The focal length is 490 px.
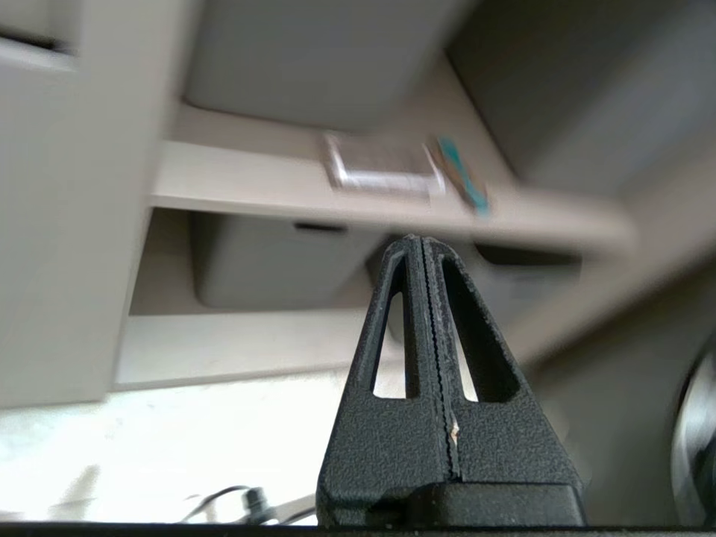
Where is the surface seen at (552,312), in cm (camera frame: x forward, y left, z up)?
(90.1, -37.1, -8.4)

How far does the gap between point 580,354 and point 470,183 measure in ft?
1.384

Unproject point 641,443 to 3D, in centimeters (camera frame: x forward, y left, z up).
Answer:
(77.1, -47.0, -28.9)

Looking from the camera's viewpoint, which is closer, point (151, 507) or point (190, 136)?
point (190, 136)

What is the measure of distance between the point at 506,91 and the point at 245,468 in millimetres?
689

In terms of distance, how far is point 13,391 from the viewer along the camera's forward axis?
572 millimetres

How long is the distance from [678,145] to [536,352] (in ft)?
1.460

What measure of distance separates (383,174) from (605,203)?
0.439 m

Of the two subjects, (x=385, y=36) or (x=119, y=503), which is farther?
(x=119, y=503)

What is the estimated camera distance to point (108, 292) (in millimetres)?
469

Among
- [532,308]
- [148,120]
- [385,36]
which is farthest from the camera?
[532,308]

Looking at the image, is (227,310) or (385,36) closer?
(385,36)

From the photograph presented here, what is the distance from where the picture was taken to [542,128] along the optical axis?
2.044 feet

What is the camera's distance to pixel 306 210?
0.512 metres

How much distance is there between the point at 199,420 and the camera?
77.5 centimetres

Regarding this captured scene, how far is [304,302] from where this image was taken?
0.865 meters

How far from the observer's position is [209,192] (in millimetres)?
467

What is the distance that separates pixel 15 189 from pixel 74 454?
0.486m

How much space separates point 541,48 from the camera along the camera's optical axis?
2.043 ft

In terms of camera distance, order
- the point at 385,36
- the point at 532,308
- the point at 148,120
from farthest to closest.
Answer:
the point at 532,308 > the point at 385,36 > the point at 148,120

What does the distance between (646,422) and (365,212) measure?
602 millimetres

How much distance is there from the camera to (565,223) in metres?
0.722

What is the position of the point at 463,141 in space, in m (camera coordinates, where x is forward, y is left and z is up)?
(0.707, -0.157, 0.186)
